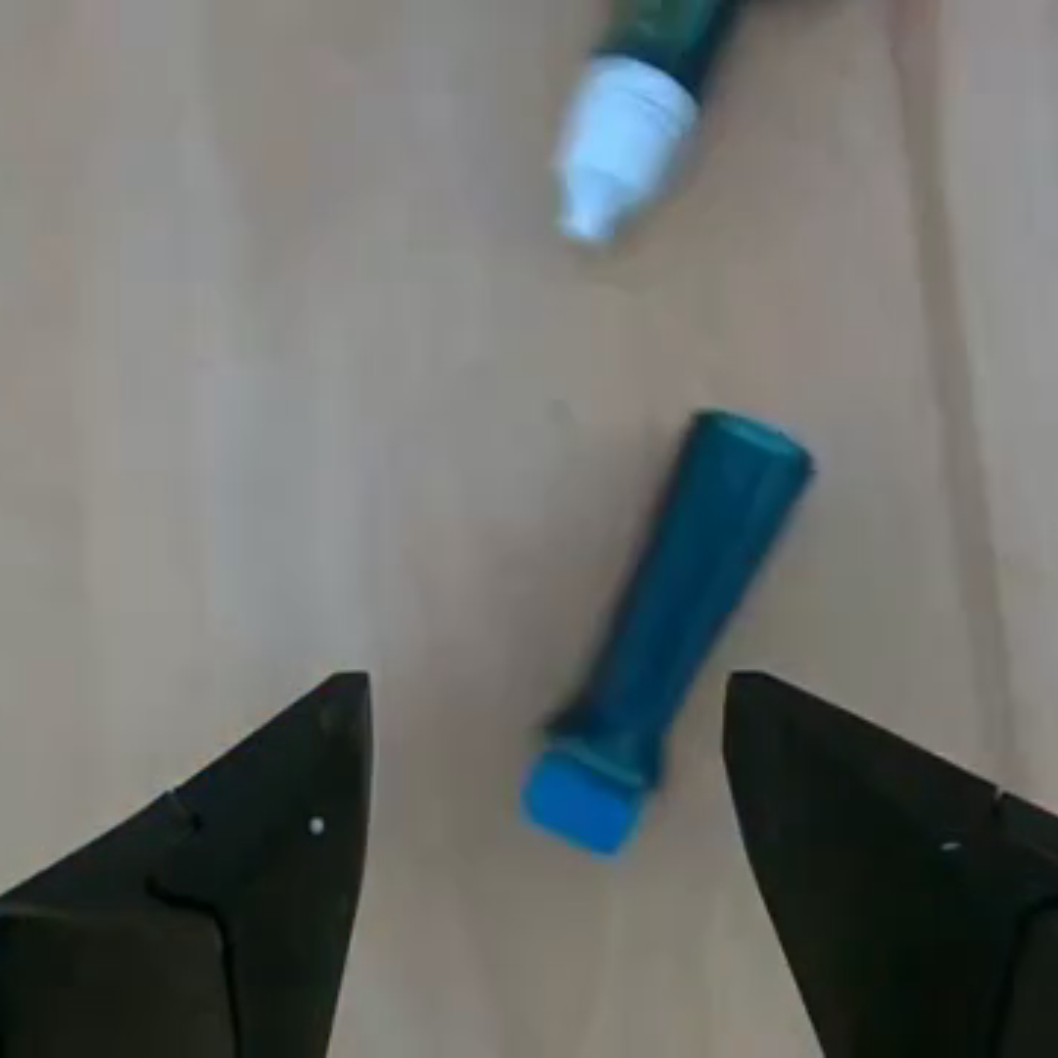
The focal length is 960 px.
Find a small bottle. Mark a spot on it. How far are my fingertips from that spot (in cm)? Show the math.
Where the fingertips would meet: at (545, 705), depth ≈ 11.0 cm
Small bottle: at (642, 83), depth ≈ 14.6 cm
Ahead = object depth - fingertip depth = 14.6 - 11.0 = 3.6 cm
Right of the fingertips ≈ 1.8 cm
Down from the fingertips ≈ -8.9 cm
Total distance = √(ahead² + right² + down²) = √(3.6² + 1.8² + (-8.9)²) = 9.8 cm
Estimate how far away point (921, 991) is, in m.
0.069
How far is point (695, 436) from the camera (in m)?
0.146
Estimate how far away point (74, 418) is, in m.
0.162
